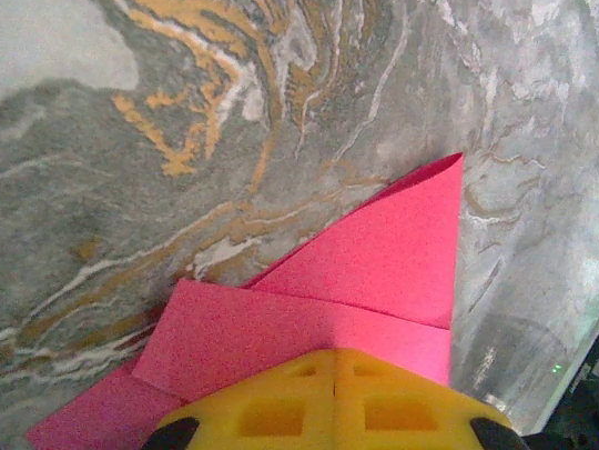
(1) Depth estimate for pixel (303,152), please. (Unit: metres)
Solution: 0.071
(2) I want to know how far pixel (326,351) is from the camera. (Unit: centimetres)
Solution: 8.8
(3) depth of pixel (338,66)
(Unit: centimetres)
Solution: 7.0
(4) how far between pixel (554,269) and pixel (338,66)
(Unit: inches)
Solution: 7.7
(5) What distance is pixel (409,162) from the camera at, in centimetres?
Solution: 9.3
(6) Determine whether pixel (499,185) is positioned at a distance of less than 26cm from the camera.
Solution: yes
